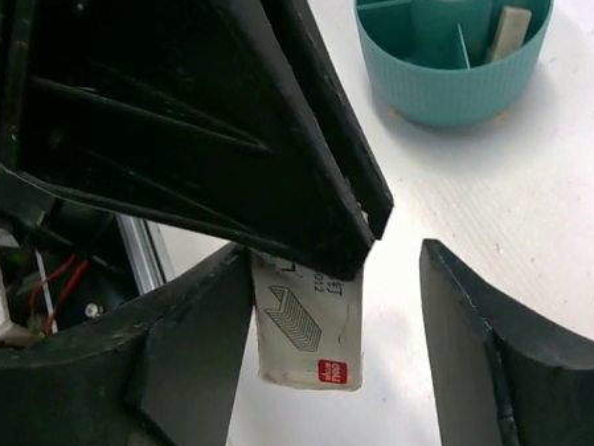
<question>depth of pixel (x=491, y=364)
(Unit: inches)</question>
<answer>About 2.8in.</answer>
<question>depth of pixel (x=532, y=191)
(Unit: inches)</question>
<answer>About 15.5in.</answer>
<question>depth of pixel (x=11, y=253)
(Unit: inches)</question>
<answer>About 19.1in.</answer>
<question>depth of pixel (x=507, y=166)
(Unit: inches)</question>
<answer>About 16.0in.</answer>
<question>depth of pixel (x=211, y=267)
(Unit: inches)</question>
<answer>About 4.8in.</answer>
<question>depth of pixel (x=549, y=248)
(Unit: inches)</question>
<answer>About 14.8in.</answer>
